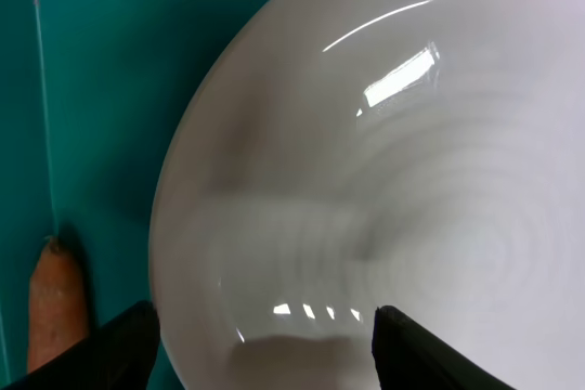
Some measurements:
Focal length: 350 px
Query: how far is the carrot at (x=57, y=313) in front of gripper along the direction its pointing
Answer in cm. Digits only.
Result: 1.2
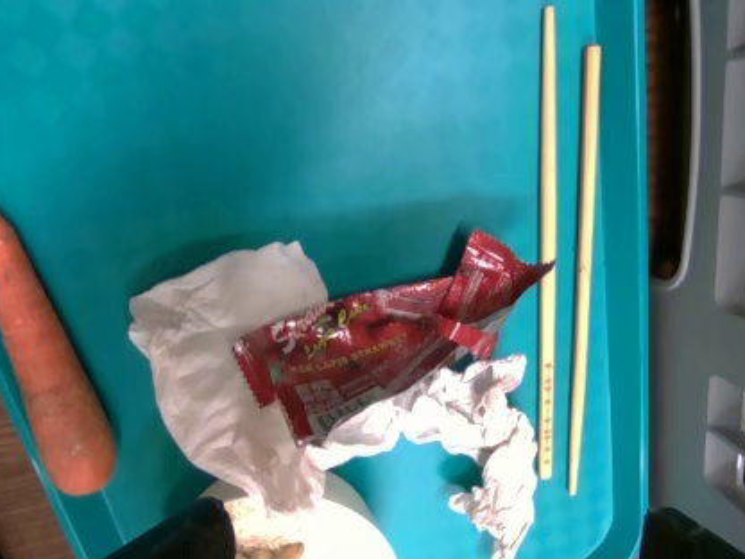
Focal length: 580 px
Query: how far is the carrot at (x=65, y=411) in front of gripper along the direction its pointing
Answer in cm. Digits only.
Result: 13.3
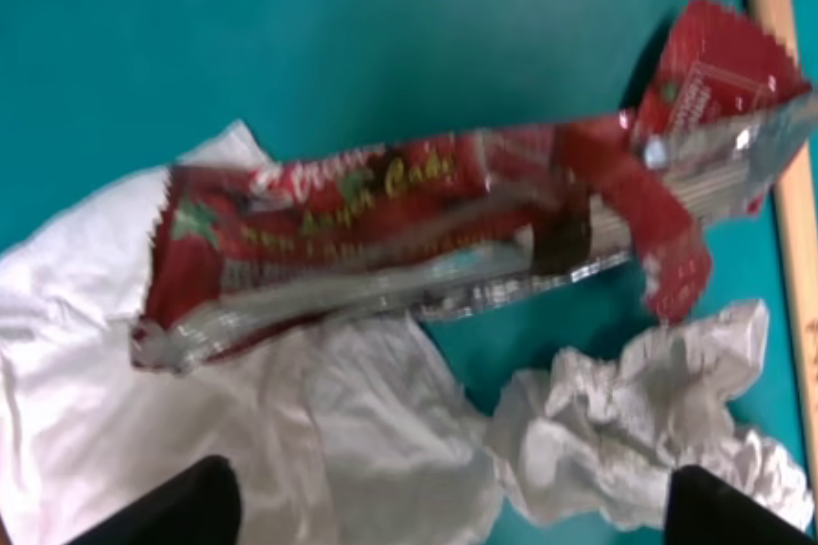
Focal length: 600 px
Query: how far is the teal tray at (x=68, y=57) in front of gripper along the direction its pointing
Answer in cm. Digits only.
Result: 7.0
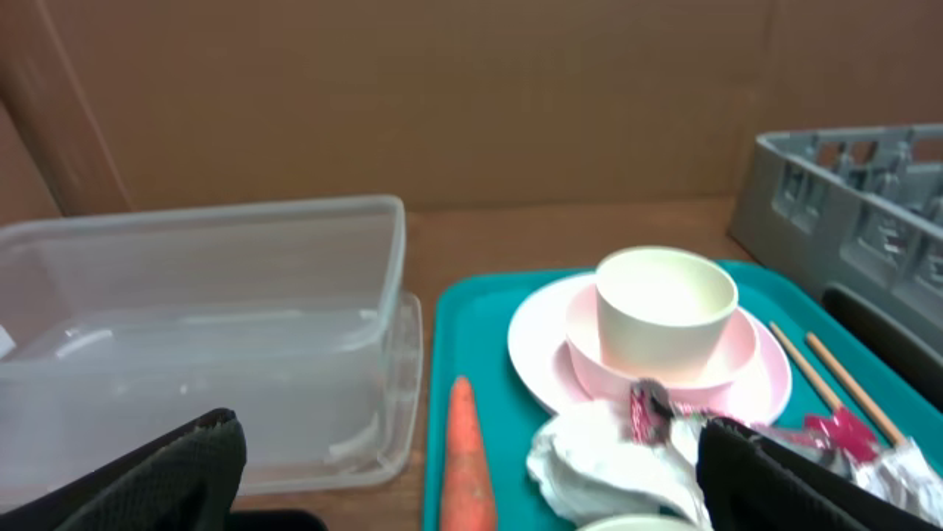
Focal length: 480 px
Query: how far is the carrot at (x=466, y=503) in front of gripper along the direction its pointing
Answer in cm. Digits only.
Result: 8.5
